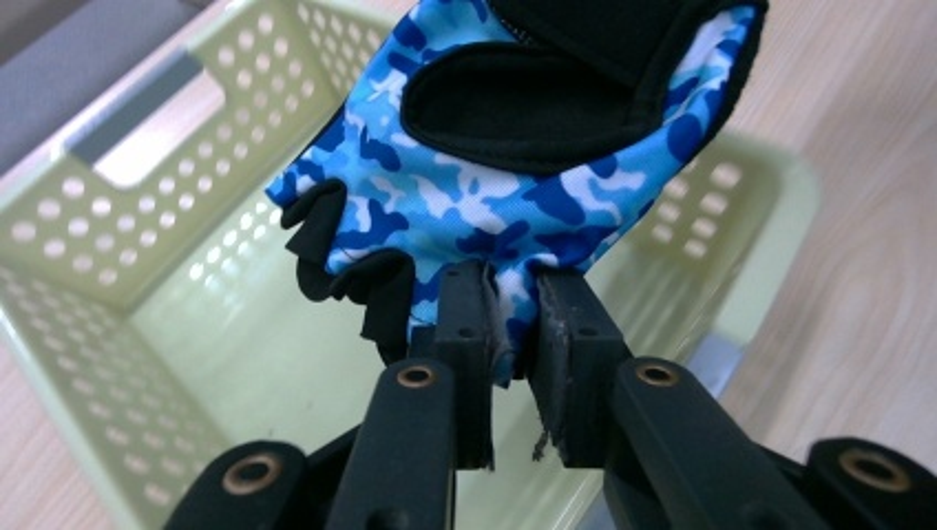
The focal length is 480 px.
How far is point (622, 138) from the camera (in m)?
0.085
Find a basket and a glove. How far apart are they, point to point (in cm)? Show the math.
Basket: at (180, 354), depth: about 25.8 cm
Glove: at (509, 138), depth: about 9.2 cm
Offset across the image: about 18.0 cm
Depth offset = 25.8 - 9.2 = 16.6 cm
Total distance = sqrt(offset across the image^2 + depth offset^2) = sqrt(18.0^2 + 16.6^2) = 24.5 cm
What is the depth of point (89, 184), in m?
0.243
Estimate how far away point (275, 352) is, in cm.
24.8
